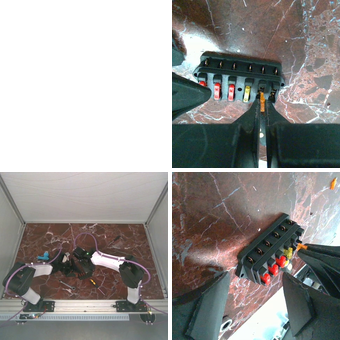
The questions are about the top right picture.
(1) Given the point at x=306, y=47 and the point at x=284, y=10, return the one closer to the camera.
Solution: The point at x=284, y=10 is the nearer one.
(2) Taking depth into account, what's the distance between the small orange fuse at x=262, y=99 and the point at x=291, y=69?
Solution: They're about 5.9 cm apart.
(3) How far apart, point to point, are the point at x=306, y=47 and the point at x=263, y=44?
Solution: I get 5.0 cm.
